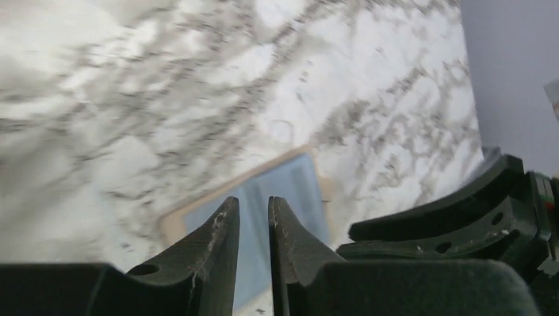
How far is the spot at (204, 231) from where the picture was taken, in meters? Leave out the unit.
0.101
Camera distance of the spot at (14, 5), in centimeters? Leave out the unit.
18.1
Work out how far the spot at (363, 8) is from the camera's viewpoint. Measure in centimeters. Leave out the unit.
38.4
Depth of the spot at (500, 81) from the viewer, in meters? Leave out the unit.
0.596
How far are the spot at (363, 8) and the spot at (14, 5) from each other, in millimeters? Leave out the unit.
323
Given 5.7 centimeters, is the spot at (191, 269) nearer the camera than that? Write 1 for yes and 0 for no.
0
